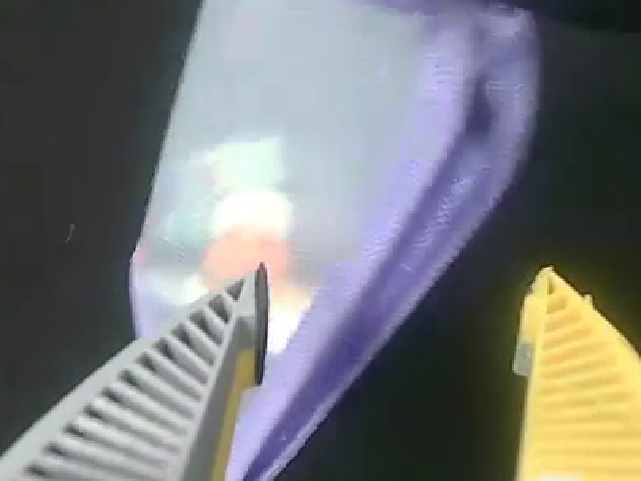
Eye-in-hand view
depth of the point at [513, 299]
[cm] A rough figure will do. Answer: 32 centimeters
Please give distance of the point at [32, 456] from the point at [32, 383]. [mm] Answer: 254 millimeters
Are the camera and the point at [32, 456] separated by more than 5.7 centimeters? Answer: yes
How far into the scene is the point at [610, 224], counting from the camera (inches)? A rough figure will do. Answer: 13 inches
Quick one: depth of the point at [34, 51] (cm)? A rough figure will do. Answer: 46 centimeters
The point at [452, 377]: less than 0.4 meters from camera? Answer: yes
